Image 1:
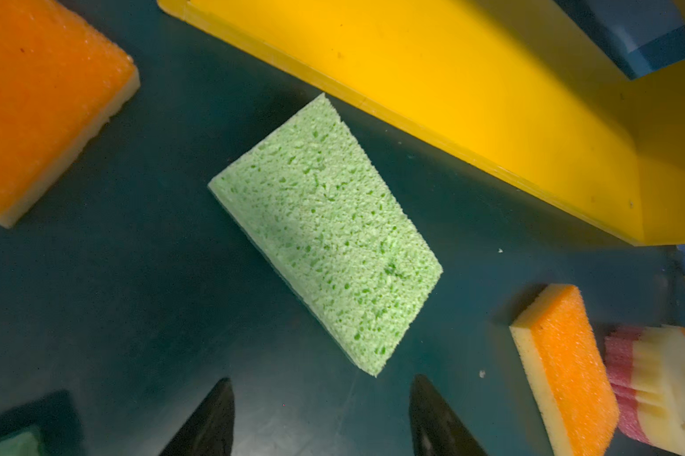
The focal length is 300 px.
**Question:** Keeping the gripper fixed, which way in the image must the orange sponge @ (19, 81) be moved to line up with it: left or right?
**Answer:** Right.

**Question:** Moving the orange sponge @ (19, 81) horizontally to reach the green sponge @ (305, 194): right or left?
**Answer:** Right.

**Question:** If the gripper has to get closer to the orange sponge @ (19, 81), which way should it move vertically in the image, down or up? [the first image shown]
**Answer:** Up.

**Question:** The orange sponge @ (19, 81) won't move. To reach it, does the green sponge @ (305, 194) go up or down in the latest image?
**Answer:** Up.

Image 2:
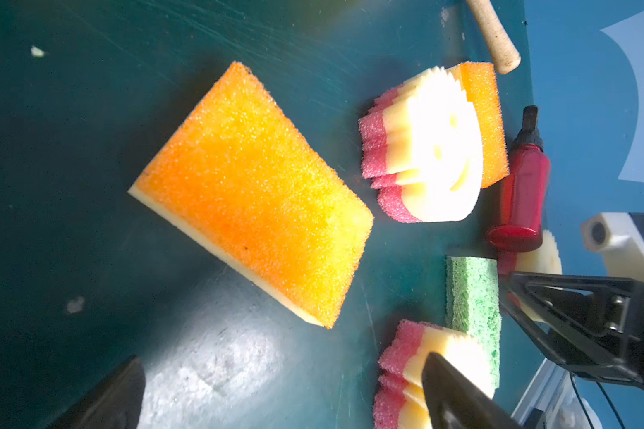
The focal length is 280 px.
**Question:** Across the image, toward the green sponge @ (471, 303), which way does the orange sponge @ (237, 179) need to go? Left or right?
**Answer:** Right.

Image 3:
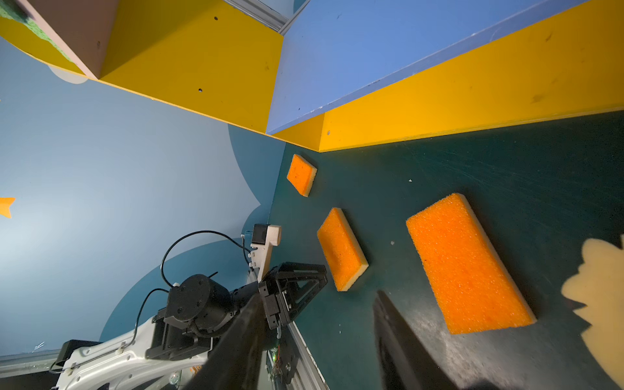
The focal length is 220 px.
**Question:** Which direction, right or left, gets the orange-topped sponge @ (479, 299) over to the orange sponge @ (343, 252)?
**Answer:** Left.

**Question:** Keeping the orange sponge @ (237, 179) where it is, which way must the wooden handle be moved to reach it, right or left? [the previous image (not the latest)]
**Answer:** Left.

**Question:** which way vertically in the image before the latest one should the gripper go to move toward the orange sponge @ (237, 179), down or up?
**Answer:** Up.

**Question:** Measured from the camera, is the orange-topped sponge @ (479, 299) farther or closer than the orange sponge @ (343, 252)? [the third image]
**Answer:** Closer.

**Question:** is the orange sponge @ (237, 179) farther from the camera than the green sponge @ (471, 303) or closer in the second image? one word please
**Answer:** Closer.

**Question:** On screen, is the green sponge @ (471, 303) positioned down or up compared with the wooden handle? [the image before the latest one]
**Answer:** Down.

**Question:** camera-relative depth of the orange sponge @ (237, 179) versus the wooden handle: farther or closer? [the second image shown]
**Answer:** Closer.

